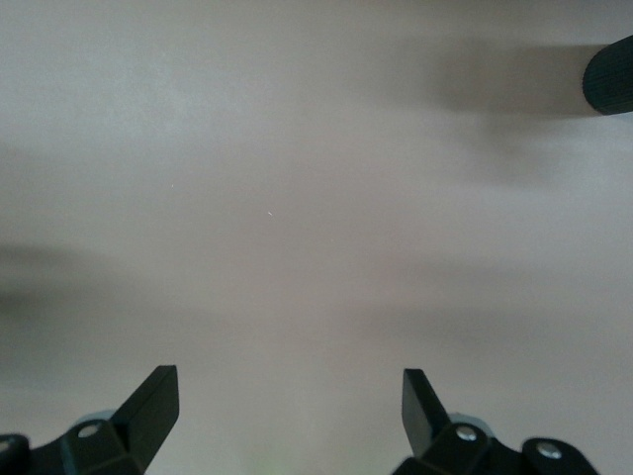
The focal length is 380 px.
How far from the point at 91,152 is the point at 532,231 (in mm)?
667

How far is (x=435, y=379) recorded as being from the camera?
62.4 cm

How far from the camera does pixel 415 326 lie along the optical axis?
60.6cm

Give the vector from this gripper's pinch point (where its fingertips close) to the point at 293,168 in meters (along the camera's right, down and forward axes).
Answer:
(-0.027, -0.162, 0.396)

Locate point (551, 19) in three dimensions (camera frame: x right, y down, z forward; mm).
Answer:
(317, -300, 517)

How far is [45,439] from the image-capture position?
25.63 inches

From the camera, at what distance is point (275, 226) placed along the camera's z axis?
1.892 feet

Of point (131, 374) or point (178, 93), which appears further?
point (131, 374)

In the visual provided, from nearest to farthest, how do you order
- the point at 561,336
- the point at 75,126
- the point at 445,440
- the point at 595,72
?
the point at 445,440
the point at 595,72
the point at 75,126
the point at 561,336

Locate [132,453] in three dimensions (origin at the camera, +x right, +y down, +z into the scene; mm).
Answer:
(-57, 65, 115)

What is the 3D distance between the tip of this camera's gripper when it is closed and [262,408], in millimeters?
530

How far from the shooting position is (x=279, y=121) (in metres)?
0.547

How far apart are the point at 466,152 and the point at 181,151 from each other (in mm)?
414

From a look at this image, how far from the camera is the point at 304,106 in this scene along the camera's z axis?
54.3cm

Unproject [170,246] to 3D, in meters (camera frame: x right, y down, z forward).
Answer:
(-0.227, 0.012, 0.584)

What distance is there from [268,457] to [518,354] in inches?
17.86

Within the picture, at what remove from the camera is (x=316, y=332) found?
610 millimetres

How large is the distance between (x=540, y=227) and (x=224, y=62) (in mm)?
521

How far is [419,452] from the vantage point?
131mm

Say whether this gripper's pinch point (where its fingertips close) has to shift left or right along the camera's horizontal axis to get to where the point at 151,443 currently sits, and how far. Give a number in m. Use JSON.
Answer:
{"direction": "left", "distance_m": 0.046}

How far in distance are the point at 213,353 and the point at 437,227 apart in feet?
1.336

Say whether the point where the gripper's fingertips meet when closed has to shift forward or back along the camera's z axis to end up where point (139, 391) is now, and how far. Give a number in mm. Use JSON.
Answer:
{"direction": "back", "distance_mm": 35}

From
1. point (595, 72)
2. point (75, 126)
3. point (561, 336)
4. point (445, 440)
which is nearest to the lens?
point (445, 440)

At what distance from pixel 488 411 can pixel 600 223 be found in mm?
348

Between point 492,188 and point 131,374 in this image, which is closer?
point 492,188

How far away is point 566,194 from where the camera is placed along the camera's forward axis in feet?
1.848

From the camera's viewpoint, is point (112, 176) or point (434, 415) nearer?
point (434, 415)
